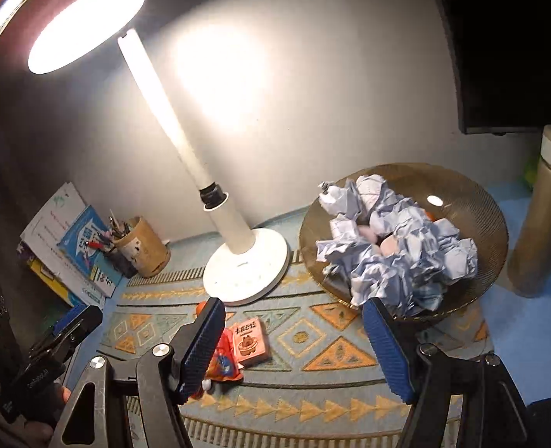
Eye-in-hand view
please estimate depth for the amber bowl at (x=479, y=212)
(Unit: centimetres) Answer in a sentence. The range from the camera to the amber bowl at (x=479, y=212) is 23.4 centimetres.
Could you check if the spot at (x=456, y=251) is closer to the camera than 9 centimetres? no
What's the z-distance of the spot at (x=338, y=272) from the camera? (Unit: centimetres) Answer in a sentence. The spot at (x=338, y=272) is at a depth of 23.5 centimetres.
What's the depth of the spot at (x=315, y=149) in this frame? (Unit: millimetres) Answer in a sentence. Looking through the camera, the spot at (x=315, y=149) is about 364 millimetres away.
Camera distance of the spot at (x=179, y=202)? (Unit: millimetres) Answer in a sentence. The distance between the lens and the spot at (x=179, y=202) is 474 millimetres.
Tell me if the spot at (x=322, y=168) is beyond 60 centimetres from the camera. no
